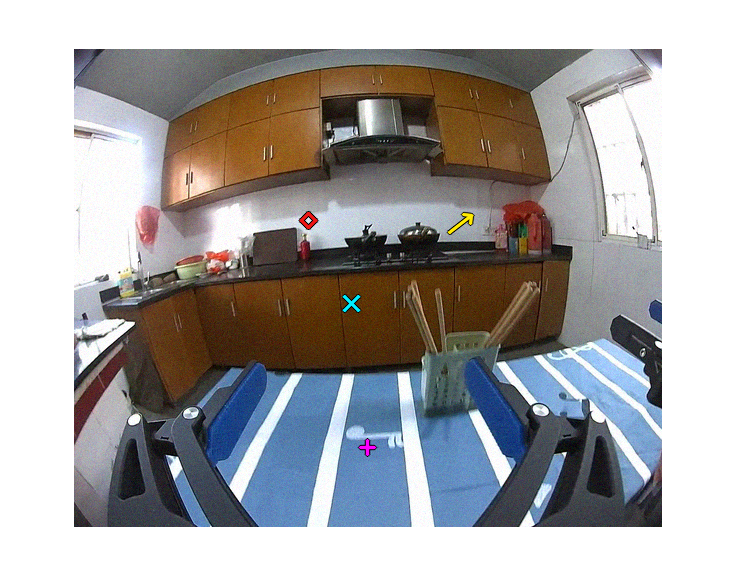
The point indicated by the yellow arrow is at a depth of 198 cm.
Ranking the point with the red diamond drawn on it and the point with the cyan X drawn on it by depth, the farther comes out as the point with the red diamond drawn on it.
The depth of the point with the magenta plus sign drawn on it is 33 cm.
